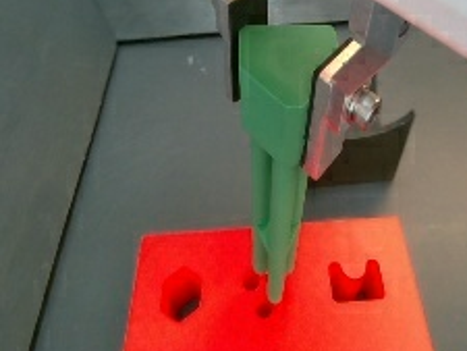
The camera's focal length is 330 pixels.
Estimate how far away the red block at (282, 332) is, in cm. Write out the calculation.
Physical span ≈ 22.6 cm
Edges: (127, 332), (426, 332)
Span in the image = 426 − 127 = 299 px
Depth = focal length × physical span / span in the image = 330 × 22.6 / 299 = 24.9 cm
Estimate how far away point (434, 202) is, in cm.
34.9
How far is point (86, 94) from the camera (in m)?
0.43
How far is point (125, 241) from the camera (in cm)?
34.5
